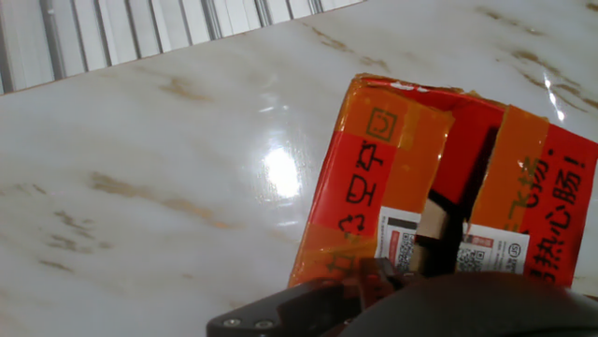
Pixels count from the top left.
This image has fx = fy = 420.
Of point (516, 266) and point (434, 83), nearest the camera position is point (516, 266).
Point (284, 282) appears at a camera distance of 338 mm.
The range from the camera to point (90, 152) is 351 mm.
